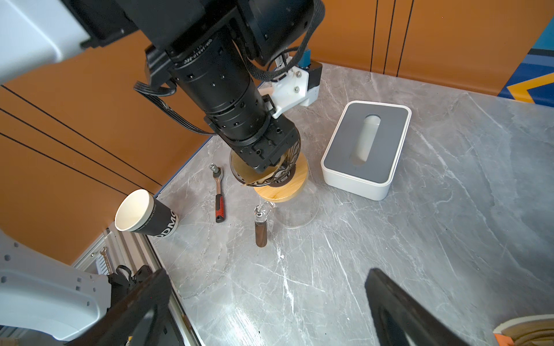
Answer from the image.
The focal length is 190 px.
Q: Is pixel (410, 113) more distant from the camera than 19 centimeters?
A: Yep.
Q: Is pixel (370, 80) more distant from the camera than 80 centimeters?
A: Nope.
Q: Is pixel (250, 298) more distant from the camera than 60 centimeters?
A: Nope.
Q: Is pixel (193, 163) more distant from the camera than 30 centimeters?
A: Yep.
Q: Is pixel (348, 112) more distant from the camera than 30 centimeters?
A: Yep.
Q: Is pixel (488, 26) more distant from the camera than 60 centimeters?
A: Nope.
